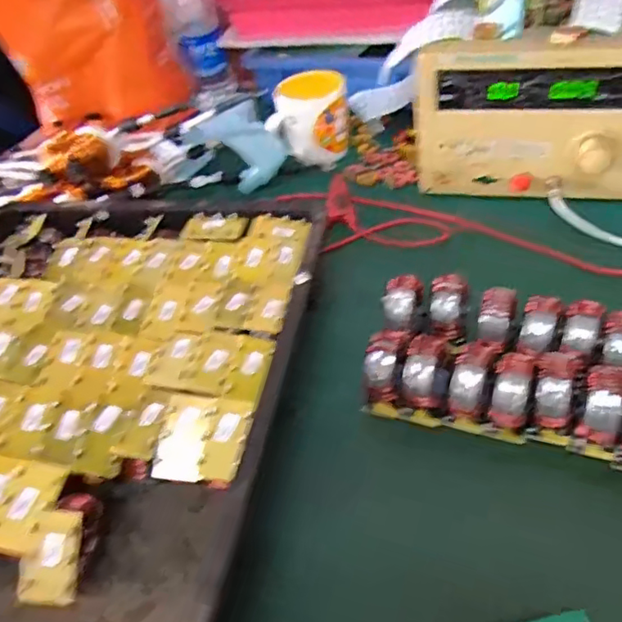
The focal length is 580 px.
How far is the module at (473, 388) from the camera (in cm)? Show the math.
Opposite edges: (480, 340), (461, 423)
Actual size ≈ 6.5 cm
Size in the image = √((480 − 461)² + (423 − 340)²) = 85 px
Depth = focal length × actual size / size in the image = 580 × 6.5 / 85 = 44.4 cm
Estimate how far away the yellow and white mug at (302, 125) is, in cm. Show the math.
Opposite edges: (325, 69), (325, 170)
Actual size ≈ 12.7 cm
Size in the image = 170 − 69 = 101 px
Depth = focal length × actual size / size in the image = 580 × 12.7 / 101 = 72.9 cm
